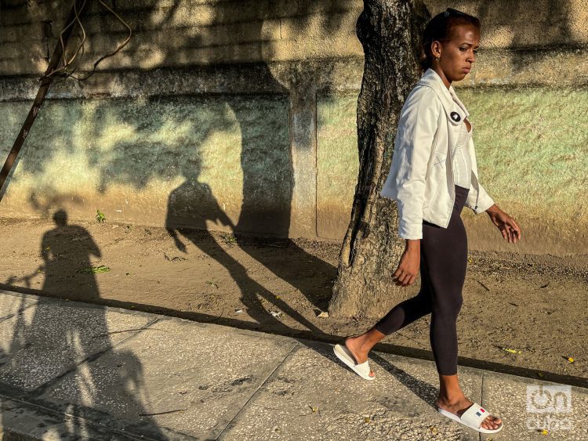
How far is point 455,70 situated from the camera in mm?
2494

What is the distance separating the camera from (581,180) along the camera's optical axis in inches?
191

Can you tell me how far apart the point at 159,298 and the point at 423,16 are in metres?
2.91

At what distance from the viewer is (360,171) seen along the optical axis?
411 cm

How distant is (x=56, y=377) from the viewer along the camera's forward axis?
127 inches

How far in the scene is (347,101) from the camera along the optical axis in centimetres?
549

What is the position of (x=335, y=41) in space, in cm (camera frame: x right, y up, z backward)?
(38, 164, -542)

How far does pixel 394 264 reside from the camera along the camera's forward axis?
161 inches

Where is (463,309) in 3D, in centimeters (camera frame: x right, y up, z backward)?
(123, -65, -430)

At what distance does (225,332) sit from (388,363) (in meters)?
1.06

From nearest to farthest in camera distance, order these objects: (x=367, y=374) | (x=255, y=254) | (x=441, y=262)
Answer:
(x=441, y=262)
(x=367, y=374)
(x=255, y=254)

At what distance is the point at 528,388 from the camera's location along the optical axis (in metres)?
2.96

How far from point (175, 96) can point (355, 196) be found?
9.72ft

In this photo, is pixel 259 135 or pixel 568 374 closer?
pixel 568 374

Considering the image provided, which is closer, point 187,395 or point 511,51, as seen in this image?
point 187,395

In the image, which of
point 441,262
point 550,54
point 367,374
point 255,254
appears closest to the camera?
point 441,262

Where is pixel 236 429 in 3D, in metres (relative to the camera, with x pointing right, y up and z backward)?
(-0.26, -0.95, -2.70)

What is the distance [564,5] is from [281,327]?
3337 millimetres

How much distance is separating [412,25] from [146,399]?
2.78 meters

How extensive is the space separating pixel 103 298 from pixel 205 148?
2.05 meters

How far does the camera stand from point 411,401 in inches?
114

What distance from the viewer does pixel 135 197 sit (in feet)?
22.0

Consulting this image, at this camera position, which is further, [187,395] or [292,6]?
[292,6]
